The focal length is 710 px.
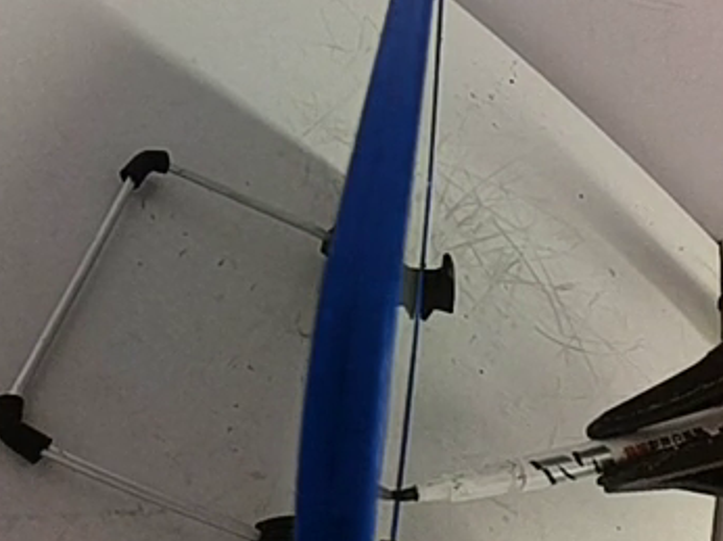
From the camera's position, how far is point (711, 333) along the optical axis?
56.0 cm

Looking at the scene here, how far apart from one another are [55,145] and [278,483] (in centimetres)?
18.4

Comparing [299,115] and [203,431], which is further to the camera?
[299,115]

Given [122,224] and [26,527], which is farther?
[122,224]

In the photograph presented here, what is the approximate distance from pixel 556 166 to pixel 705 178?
0.234 metres

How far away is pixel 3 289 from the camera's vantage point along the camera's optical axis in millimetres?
254

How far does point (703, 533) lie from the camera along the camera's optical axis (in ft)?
1.280

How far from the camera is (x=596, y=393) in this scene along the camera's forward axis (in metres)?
0.417

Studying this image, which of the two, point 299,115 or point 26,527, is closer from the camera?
point 26,527

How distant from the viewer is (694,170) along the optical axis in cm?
69.7

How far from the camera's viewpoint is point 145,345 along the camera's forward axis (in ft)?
0.908

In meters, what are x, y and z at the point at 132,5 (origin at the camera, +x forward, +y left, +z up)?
(0.406, 0.143, 0.164)

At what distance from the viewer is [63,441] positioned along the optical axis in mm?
234

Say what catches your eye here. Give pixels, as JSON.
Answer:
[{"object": "thin wire stand", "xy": [72, 289]}]

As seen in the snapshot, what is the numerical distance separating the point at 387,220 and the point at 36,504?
0.207m

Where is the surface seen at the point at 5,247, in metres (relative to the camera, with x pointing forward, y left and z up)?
(0.264, 0.144, 0.008)

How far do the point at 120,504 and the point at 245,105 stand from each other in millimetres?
249

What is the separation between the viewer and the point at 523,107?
2.030 feet
